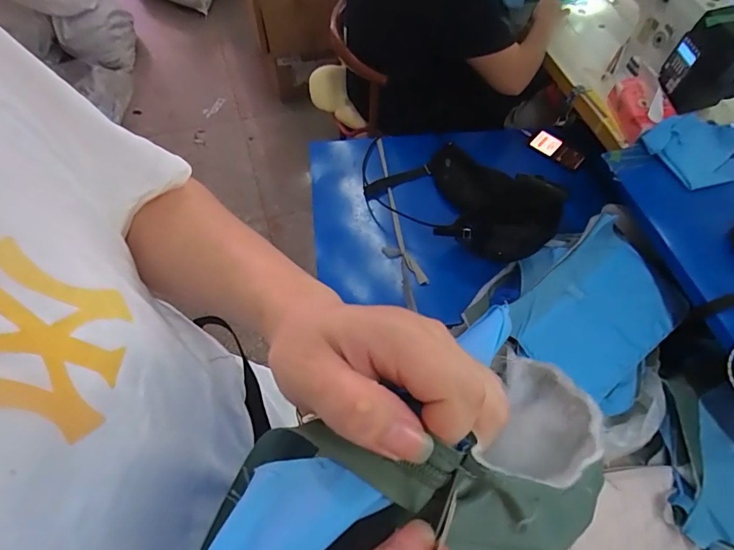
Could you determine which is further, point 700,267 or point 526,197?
point 526,197

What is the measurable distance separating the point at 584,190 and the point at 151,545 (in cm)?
100.1

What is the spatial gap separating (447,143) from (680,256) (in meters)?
0.56

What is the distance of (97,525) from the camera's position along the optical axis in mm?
211

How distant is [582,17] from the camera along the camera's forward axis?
1.19 metres

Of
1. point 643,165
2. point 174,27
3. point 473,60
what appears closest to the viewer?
point 643,165

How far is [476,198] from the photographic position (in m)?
1.04

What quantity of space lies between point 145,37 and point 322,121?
94.6cm

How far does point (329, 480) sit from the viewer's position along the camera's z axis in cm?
17.5

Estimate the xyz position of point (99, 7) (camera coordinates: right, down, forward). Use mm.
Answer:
(-1034, -1039, 1726)

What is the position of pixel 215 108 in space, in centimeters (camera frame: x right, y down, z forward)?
(-60.7, -67.4, 177.7)

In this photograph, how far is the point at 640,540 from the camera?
2.506 feet

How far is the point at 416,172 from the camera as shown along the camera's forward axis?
108.4 cm

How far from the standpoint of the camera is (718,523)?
714mm

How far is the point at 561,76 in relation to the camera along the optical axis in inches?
40.80

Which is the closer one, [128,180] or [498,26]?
[128,180]

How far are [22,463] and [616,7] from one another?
1538mm

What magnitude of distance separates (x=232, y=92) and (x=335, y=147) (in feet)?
2.88

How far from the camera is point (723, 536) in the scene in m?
0.71

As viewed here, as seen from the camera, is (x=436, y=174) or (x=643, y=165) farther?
(x=436, y=174)

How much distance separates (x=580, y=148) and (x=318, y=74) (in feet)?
2.49

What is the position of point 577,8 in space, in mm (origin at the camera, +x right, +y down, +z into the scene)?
(586, -739, 1173)

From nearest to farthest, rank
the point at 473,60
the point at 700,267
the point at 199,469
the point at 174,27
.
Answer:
the point at 199,469 < the point at 700,267 < the point at 473,60 < the point at 174,27
